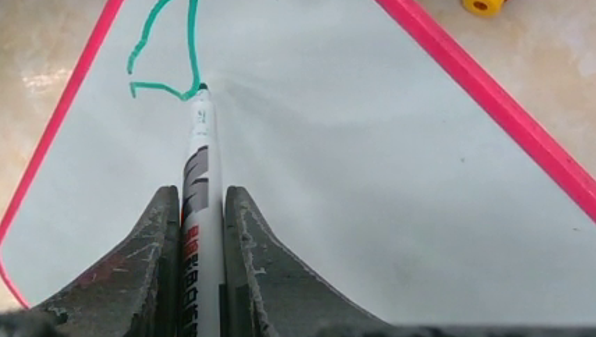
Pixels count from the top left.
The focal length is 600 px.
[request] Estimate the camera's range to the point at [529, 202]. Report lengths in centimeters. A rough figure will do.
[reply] 16 centimeters
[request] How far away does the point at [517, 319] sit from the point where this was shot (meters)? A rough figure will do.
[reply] 0.17 meters
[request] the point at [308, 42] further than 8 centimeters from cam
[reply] Yes
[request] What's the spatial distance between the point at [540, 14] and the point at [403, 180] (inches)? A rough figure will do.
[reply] 14 inches
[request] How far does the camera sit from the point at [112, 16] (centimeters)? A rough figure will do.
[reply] 21 centimeters
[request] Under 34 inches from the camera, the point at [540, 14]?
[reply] Yes
